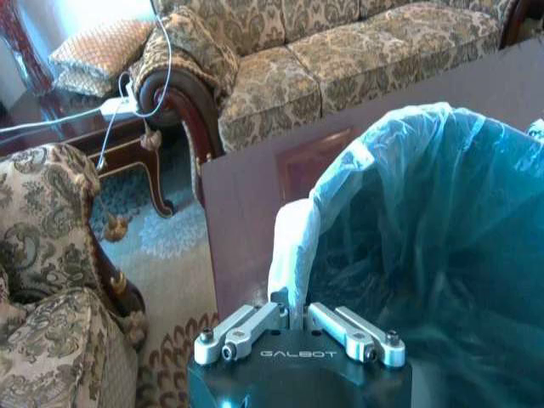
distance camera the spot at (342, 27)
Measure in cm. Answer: 176.8 centimetres.
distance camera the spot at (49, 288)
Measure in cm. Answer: 80.0 centimetres.
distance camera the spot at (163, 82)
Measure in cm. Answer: 119.1 centimetres.
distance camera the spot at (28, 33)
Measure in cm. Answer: 172.4 centimetres.
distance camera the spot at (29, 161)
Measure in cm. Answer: 80.0 centimetres.
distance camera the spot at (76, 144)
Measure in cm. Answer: 126.5 centimetres.
